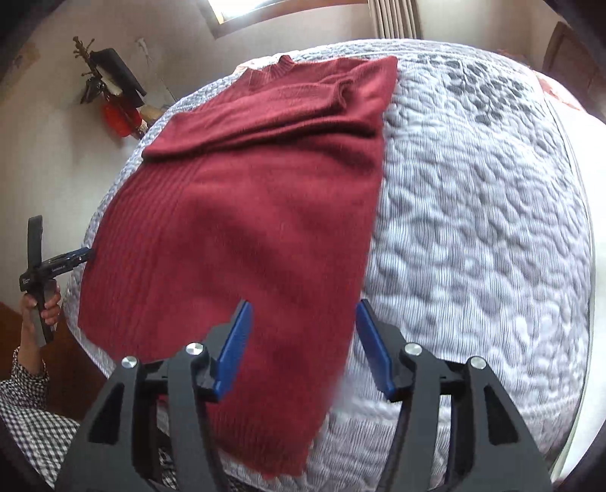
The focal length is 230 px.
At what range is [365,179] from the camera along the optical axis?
0.642 ft

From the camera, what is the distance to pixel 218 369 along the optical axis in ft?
0.231

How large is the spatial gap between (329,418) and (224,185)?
265 mm

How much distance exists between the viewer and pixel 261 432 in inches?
5.22

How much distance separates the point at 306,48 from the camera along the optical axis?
1382 mm

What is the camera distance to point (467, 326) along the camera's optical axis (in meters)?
0.138

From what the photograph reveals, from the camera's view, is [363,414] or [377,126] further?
[377,126]

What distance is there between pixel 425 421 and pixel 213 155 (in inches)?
14.47

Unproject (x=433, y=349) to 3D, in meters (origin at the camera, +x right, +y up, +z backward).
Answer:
(0.093, -0.073, -0.138)

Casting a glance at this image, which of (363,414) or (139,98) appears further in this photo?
(139,98)

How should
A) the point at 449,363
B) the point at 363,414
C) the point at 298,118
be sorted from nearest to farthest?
the point at 449,363 < the point at 363,414 < the point at 298,118

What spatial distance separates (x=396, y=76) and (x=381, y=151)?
15.8 centimetres

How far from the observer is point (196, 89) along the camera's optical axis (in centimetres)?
193.6

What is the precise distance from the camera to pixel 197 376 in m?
0.065

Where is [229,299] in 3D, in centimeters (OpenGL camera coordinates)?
(-6.5, -4.5, -19.3)

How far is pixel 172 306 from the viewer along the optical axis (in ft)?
0.653

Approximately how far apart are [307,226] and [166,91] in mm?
3001
